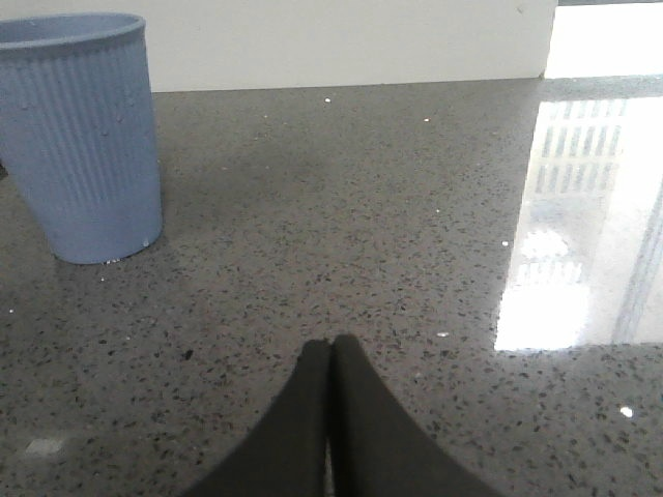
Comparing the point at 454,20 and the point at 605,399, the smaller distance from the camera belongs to the point at 605,399.
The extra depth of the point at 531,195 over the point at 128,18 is 6 centimetres.
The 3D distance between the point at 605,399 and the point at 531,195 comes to 16 centimetres.
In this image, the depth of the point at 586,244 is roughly 26 centimetres.
